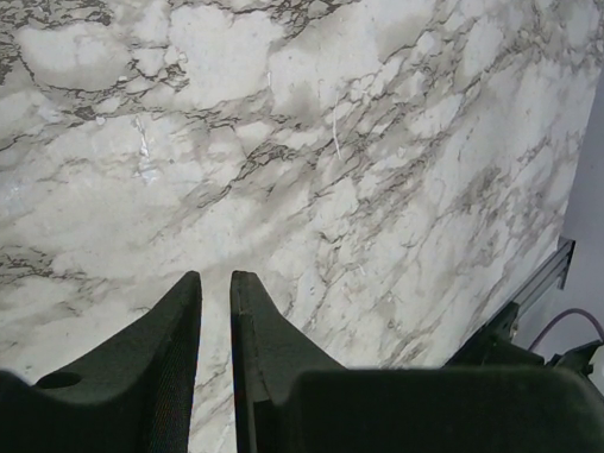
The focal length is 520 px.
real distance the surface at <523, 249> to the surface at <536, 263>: 9 centimetres.
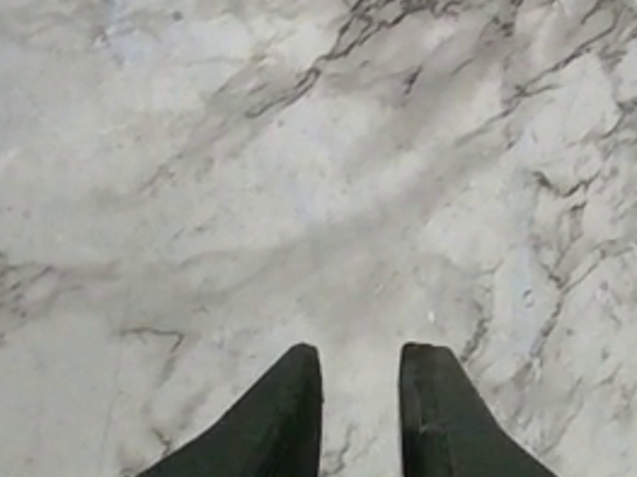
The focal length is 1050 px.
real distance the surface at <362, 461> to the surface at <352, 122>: 10 centimetres.
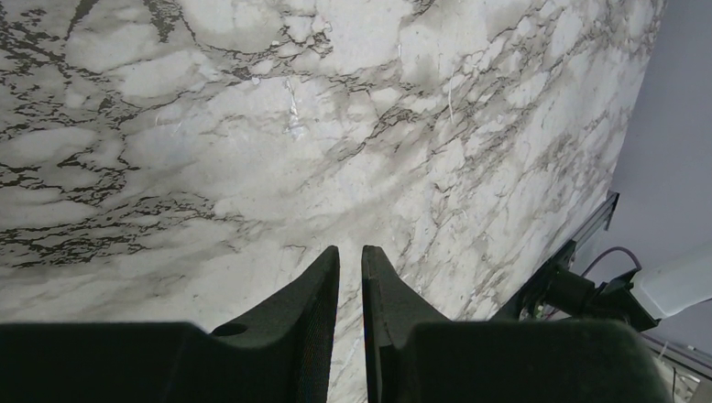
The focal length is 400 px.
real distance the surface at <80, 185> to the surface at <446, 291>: 31 centimetres.
